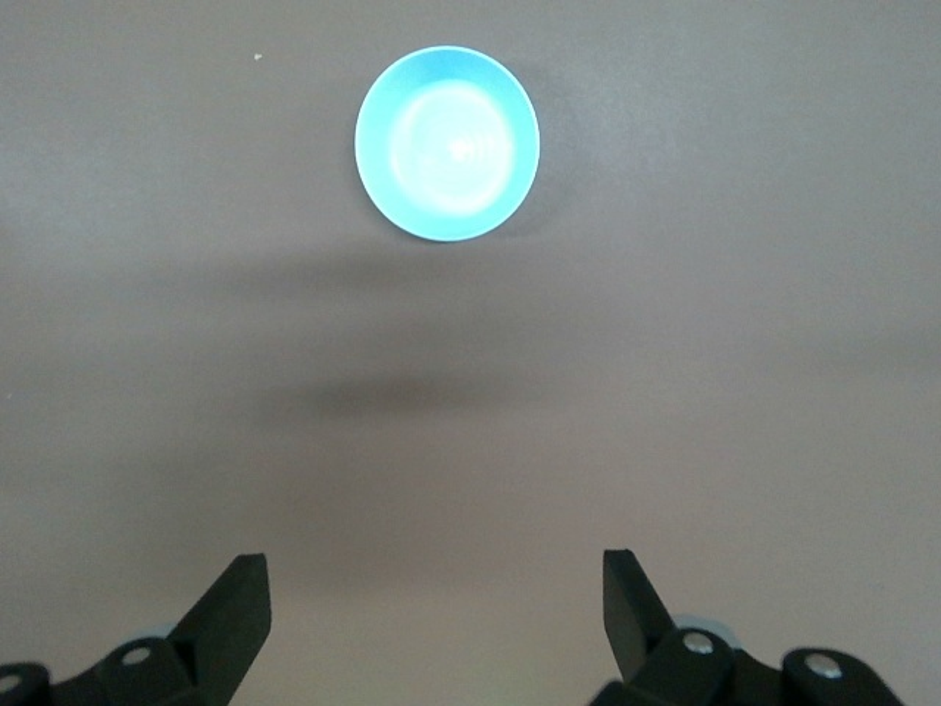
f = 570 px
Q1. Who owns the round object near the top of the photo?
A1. The photo can't tell us that.

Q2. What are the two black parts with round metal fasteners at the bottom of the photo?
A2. They are the fingers of a gripper.

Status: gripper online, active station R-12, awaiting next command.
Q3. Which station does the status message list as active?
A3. Station R-12

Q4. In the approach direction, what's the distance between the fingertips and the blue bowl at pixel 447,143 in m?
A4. About 0.269 m, forward only.

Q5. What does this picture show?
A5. A light blue round bowl sits on a plain greyish surface, with two black gripper fingers visible at the bottom edge.

